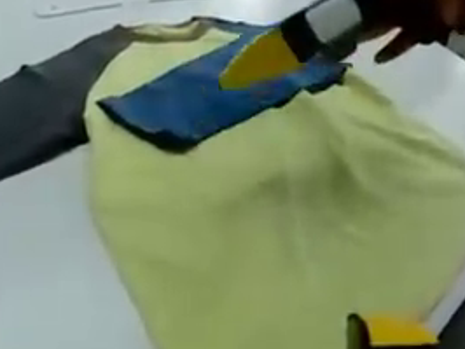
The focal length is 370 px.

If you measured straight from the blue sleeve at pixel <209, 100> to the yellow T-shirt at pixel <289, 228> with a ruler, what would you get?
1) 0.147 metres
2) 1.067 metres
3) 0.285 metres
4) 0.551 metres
1) 0.147 metres
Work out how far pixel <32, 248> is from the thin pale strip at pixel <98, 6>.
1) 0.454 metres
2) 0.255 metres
1) 0.454 metres
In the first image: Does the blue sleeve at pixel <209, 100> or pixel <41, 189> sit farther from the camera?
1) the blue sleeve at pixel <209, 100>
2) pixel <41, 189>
1) the blue sleeve at pixel <209, 100>
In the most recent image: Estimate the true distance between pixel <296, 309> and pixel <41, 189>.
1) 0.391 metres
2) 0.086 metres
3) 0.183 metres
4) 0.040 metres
3) 0.183 metres
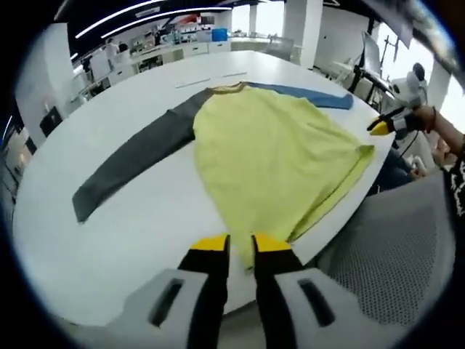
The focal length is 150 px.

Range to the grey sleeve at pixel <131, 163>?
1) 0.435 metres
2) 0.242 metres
2) 0.242 metres
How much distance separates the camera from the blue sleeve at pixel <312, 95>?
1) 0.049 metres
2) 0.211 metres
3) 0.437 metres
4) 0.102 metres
3) 0.437 metres
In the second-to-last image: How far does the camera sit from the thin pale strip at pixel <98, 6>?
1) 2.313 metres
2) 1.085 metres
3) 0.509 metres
3) 0.509 metres
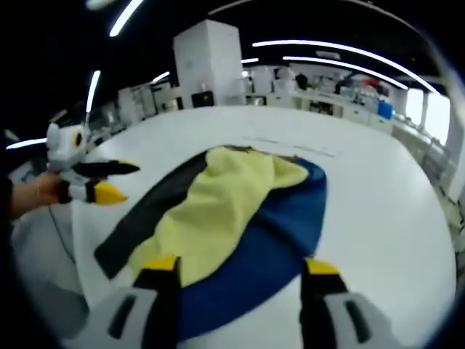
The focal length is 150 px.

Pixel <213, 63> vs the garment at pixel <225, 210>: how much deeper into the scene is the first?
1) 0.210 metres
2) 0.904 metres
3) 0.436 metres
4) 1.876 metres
4) 1.876 metres
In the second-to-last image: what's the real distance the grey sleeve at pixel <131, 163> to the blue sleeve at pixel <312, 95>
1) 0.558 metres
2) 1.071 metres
1) 0.558 metres
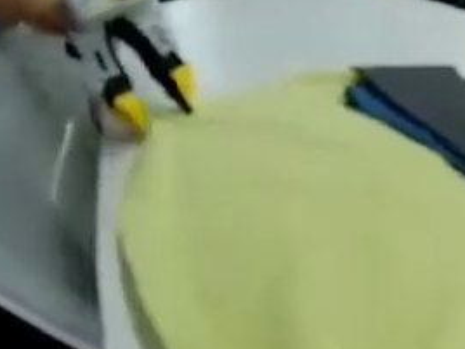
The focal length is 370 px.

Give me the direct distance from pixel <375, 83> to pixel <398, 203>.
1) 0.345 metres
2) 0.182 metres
2) 0.182 metres
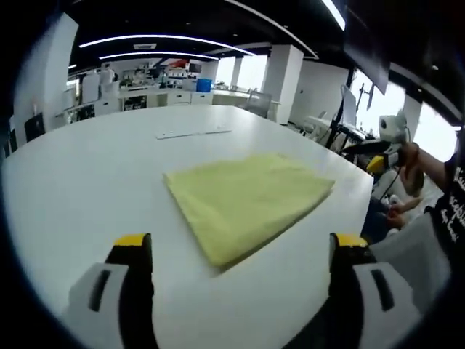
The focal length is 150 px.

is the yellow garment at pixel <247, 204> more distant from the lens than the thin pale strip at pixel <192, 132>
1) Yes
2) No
2) No
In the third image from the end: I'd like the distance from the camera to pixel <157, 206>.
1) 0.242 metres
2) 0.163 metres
1) 0.242 metres
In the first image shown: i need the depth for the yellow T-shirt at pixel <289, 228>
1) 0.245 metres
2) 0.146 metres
1) 0.245 metres
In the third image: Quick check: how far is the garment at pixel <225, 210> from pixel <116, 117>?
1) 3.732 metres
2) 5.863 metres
2) 5.863 metres
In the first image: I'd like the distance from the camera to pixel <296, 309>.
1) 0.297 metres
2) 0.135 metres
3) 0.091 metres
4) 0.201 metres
4) 0.201 metres
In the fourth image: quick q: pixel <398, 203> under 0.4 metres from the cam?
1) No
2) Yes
2) Yes
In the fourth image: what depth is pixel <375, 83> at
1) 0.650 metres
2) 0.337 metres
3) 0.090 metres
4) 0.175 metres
2) 0.337 metres
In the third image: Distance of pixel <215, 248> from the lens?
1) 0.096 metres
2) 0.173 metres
2) 0.173 metres
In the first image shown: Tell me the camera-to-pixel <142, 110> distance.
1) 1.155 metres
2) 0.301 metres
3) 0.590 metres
2) 0.301 metres
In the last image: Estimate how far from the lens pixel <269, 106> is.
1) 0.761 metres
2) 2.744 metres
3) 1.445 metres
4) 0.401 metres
2) 2.744 metres
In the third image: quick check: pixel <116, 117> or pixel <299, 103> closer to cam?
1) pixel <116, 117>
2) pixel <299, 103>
2) pixel <299, 103>
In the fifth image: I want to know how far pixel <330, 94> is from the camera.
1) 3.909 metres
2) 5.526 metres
1) 3.909 metres
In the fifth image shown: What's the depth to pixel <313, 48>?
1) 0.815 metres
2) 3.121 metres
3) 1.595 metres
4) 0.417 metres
2) 3.121 metres
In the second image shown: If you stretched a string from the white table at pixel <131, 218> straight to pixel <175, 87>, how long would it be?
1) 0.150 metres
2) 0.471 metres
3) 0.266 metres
2) 0.471 metres
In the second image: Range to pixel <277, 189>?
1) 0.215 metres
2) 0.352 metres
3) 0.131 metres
1) 0.215 metres
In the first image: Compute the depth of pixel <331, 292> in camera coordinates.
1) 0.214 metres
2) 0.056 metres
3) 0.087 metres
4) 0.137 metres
1) 0.214 metres
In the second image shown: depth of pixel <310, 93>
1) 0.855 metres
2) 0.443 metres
2) 0.443 metres
